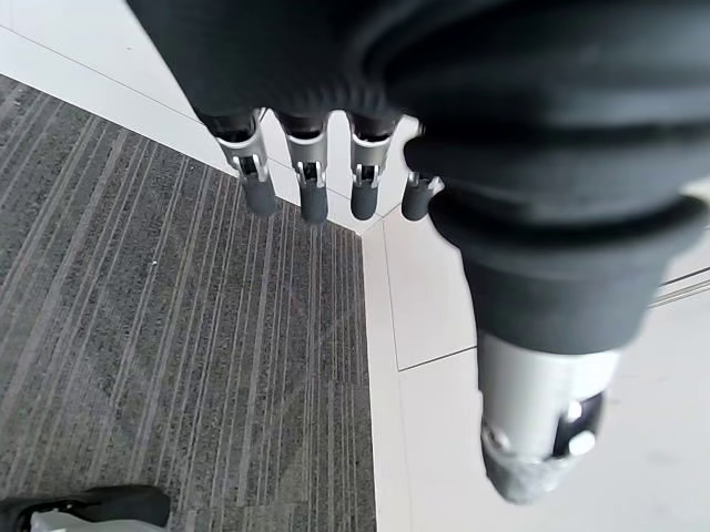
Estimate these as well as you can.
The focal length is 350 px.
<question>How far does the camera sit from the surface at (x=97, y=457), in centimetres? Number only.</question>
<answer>44</answer>
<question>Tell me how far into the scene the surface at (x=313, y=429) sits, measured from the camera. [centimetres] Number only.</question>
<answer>63</answer>
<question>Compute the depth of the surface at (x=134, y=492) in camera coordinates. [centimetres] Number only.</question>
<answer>44</answer>
